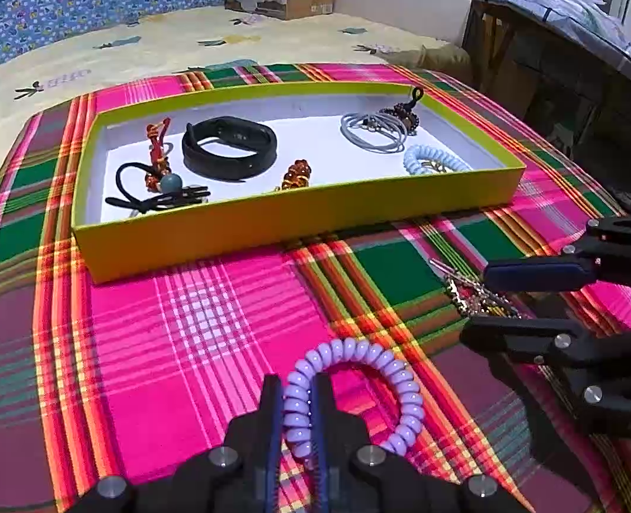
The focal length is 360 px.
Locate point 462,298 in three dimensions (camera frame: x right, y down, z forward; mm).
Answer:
(74, 20, 172)

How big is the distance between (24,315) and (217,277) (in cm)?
9.9

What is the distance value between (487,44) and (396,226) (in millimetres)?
940

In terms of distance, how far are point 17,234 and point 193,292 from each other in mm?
131

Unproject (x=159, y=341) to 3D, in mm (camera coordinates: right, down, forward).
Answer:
(-63, 34, 134)

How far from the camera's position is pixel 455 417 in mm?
126

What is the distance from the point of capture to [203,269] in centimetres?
16.5

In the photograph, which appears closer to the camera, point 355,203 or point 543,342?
point 543,342

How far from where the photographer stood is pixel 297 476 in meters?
0.105

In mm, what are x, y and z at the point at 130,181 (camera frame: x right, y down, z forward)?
(-118, -51, 210)

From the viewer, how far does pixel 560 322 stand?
122 mm

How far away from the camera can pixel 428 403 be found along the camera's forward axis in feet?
0.426

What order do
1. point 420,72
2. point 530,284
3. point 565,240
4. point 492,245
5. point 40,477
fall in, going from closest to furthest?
point 40,477, point 530,284, point 492,245, point 565,240, point 420,72

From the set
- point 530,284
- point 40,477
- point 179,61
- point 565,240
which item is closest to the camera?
point 40,477

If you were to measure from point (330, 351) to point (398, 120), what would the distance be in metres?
0.219

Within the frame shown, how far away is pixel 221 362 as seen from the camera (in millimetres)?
132

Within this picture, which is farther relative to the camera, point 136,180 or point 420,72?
point 420,72

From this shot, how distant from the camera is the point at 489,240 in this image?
0.693 ft

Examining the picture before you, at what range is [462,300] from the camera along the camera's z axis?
17.1 centimetres

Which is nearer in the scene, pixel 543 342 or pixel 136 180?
pixel 543 342

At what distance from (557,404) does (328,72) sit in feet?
1.368

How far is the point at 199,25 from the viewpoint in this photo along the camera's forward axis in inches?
40.82

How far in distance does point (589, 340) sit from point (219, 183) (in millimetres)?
207
